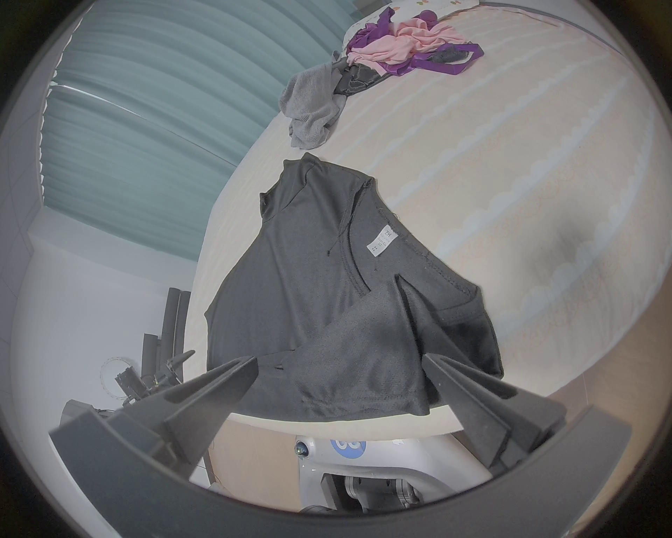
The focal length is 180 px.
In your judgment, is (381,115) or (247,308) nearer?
(381,115)

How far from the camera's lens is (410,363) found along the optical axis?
0.389 ft

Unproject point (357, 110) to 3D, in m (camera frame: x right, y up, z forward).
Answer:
(0.045, 0.322, 0.293)

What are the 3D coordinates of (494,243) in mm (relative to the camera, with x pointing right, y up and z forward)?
(124, 20, 113)

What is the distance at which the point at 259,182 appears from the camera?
0.541 meters

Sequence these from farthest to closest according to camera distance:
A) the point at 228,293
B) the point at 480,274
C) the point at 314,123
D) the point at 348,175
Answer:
the point at 228,293 → the point at 314,123 → the point at 348,175 → the point at 480,274

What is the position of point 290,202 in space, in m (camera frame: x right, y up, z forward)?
(-0.082, 0.123, 0.316)

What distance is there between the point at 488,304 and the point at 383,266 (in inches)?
3.77

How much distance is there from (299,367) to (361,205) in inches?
7.87

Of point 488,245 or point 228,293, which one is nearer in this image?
point 488,245

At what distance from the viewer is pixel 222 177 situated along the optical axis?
58.17 inches

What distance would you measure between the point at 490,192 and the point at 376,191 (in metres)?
0.122

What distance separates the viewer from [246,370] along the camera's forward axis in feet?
0.255

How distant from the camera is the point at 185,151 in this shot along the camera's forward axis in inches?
45.13

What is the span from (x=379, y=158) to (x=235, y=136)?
1655 mm

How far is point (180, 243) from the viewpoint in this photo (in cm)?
201.0

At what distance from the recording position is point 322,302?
20.7 cm

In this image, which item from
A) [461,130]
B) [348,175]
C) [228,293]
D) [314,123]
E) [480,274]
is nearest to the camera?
[480,274]

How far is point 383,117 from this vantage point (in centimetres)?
23.6

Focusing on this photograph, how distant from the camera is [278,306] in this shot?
10.16 inches

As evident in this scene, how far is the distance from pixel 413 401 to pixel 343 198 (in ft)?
0.748

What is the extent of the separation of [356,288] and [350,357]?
0.067 m

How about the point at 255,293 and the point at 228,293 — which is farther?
the point at 228,293
